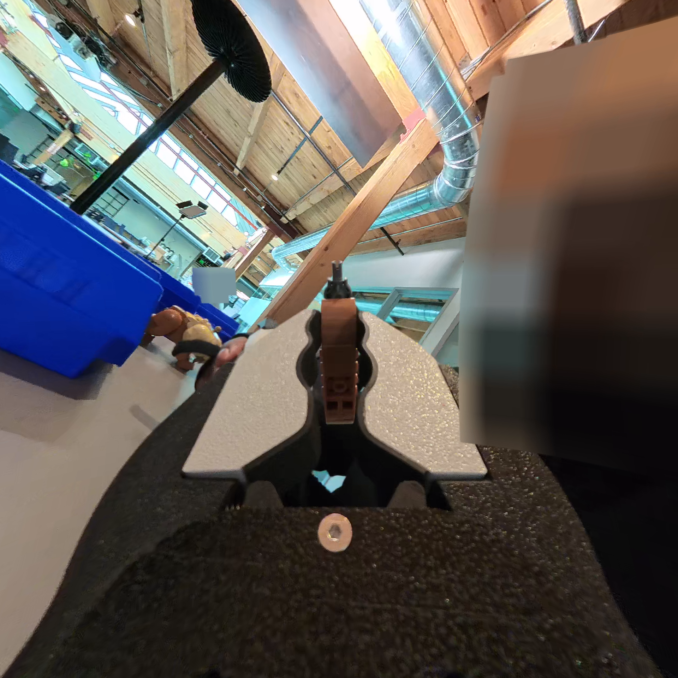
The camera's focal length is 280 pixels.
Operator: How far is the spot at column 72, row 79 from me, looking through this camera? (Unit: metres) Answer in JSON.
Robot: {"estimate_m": 4.702}
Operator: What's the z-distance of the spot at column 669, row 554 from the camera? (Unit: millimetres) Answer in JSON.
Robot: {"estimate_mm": 187}
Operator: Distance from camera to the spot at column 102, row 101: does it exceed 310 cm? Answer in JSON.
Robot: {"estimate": true}
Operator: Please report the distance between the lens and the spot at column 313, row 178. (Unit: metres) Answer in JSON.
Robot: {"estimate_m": 4.498}
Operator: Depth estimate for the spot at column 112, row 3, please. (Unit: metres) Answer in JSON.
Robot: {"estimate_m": 3.910}
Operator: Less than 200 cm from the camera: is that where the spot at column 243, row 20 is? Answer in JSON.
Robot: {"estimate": true}
